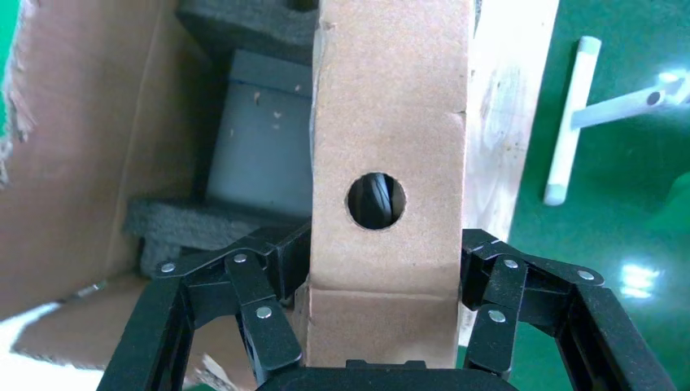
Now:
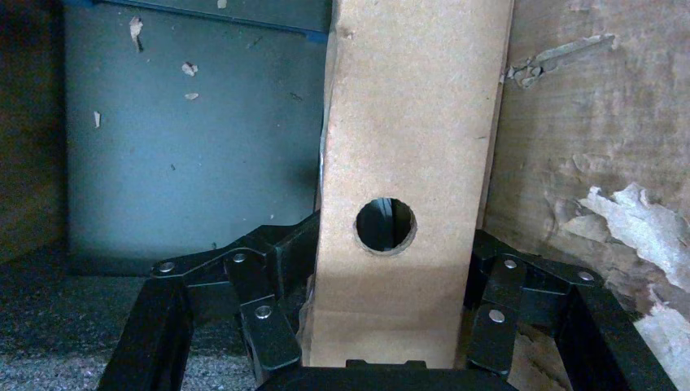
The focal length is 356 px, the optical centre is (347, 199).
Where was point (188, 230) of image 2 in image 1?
[263, 192]
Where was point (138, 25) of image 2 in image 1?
[258, 94]
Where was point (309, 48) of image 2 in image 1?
hidden
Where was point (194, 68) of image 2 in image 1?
[279, 114]
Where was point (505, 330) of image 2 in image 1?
on the gripper
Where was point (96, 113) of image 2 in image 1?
[232, 130]
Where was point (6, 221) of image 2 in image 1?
[183, 176]
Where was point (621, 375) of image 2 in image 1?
on the gripper
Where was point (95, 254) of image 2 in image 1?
[218, 198]
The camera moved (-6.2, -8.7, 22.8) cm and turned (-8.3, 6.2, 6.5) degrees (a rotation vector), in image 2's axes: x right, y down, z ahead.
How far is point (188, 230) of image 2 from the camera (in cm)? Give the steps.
Match in image 1: (263, 192)
Lens distortion: small
Without the rotation = (263, 192) rotated by (8.3, -6.2, -6.5) degrees = (217, 151)
Disparity in y = 151 - 230 = -79 px
Pixels from centre = 151 - 199 = -48 px
Depth = (focal length * move down - pixels from centre * move ahead) / disparity = (356 * (-8.7) - (-48) * 22.8) / (-79) = (-3097.2 - (-1094.4)) / (-79) = -2002.8 / (-79) = 25.4 cm
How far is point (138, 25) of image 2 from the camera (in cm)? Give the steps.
Match in image 1: (258, 94)
Lens distortion: small
Without the rotation = (258, 94) rotated by (8.3, -6.2, -6.5) degrees = (194, 44)
Disparity in x = 194 - 138 = 56 px
Pixels from centre = 194 - 347 = -153 px
Depth = (focal length * move right - pixels from centre * move ahead) / disparity = (356 * (-6.2) - (-153) * 22.8) / 56 = (-2207.2 - (-3488.4)) / 56 = 1281.2 / 56 = 22.9 cm
